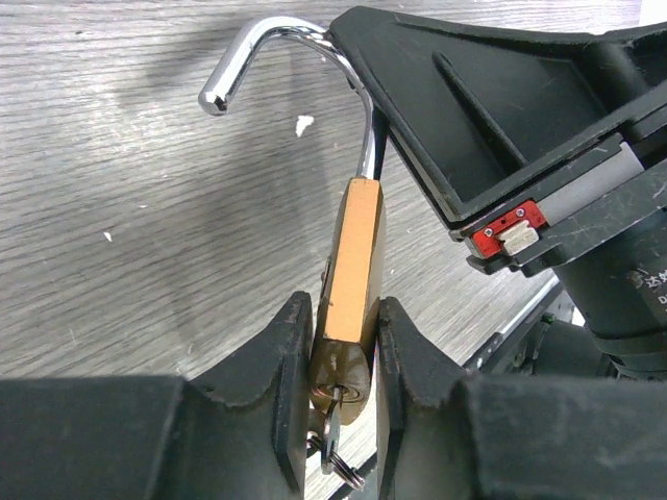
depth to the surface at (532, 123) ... 0.133 meters
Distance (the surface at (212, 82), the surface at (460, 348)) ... 0.258 meters
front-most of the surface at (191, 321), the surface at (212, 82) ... the surface at (212, 82)
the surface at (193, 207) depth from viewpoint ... 0.150 meters
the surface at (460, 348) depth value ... 0.320 meters
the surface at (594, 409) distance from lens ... 0.032 meters
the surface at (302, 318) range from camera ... 0.123 meters
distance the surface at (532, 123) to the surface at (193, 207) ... 0.110 meters
